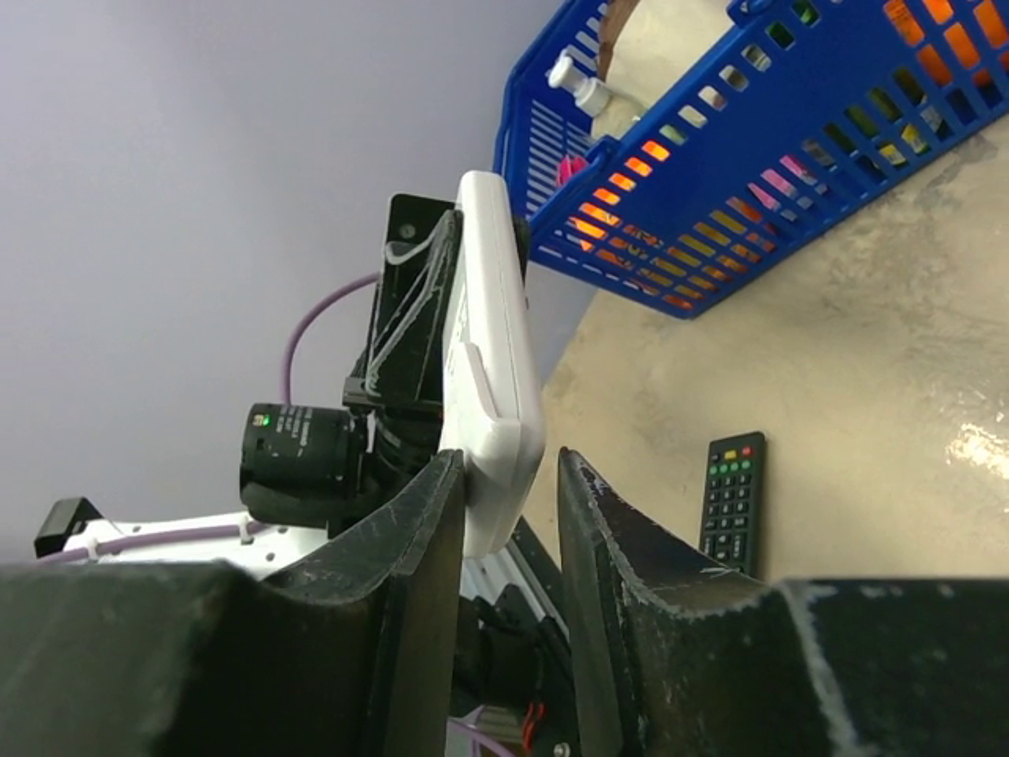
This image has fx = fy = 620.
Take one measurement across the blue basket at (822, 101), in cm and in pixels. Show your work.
Physical size ≈ 35.3 cm
Opposite edges: (495, 159), (934, 159)
Size in the image = 934 - 495 = 439 px
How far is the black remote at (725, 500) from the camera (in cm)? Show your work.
Physical size ≈ 4.2 cm
Opposite edges: (705, 499), (760, 504)
Size in the image = √((760 - 705)² + (504 - 499)²) = 55 px
Distance = focal length × physical size / size in the image = 620 × 4.2 / 55 = 47.3 cm
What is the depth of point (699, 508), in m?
0.496
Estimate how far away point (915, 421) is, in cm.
37.9
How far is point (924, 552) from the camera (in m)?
0.348
